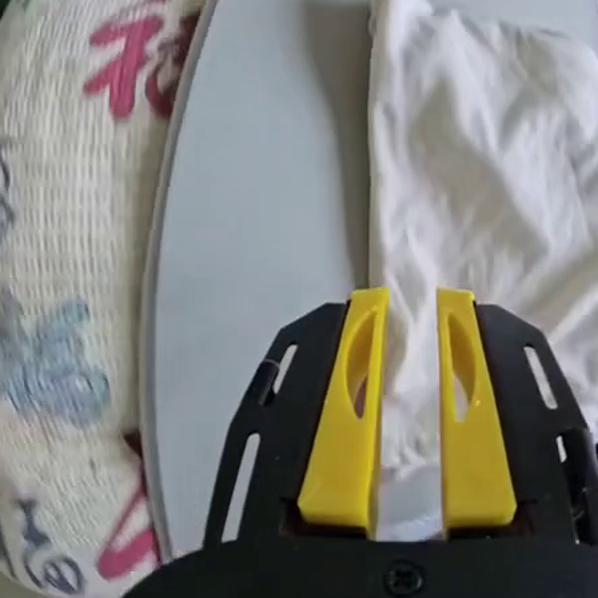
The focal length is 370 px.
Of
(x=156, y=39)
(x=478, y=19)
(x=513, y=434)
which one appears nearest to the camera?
(x=513, y=434)

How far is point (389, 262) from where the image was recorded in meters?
0.252

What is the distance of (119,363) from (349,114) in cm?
21.7

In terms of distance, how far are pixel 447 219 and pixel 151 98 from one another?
0.218 metres

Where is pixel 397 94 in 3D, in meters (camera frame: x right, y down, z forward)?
(0.058, -0.136, 0.219)

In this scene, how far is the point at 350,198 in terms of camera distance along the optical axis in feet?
0.794

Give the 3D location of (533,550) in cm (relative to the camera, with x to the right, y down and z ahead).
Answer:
(3.3, 4.0, 4.2)

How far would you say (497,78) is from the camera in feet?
0.727

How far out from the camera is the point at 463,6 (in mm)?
251

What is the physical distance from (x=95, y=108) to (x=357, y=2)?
19.6 cm

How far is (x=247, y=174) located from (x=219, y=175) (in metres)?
0.017

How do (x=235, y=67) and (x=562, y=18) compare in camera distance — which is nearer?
(x=235, y=67)

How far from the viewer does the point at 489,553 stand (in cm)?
4.4

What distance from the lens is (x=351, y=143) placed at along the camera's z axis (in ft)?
0.782

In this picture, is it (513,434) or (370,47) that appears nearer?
(513,434)

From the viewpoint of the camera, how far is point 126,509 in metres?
0.229

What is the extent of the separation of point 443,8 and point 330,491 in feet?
1.160

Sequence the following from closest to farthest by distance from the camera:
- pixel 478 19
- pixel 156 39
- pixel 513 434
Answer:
pixel 513 434 → pixel 156 39 → pixel 478 19

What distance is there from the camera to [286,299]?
236mm

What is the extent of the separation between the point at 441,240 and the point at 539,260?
0.296 feet

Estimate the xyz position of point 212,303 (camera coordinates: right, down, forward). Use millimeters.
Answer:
(-51, 3, 224)

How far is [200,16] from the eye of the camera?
8.35 inches
